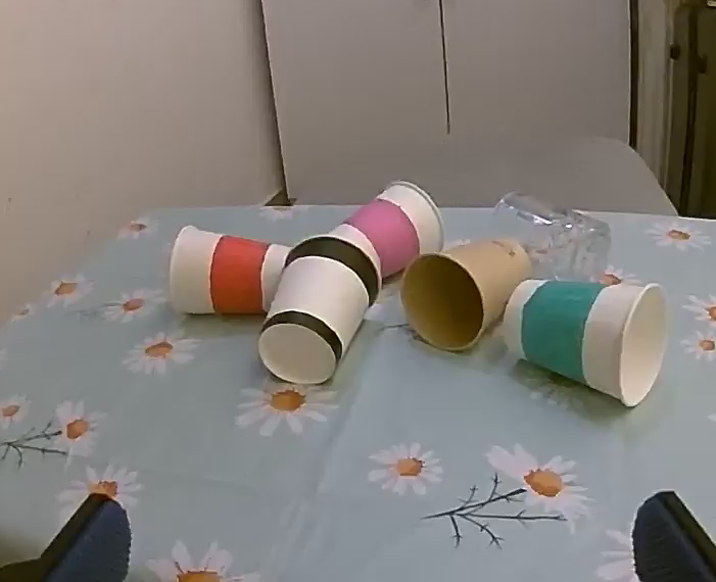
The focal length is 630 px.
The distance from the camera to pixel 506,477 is 0.316 m.
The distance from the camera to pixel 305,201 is 1.895 m.
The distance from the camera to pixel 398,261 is 0.515 m.
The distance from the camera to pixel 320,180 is 1.850 m.
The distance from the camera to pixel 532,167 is 0.906 m.
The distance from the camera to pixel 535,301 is 0.376 m.
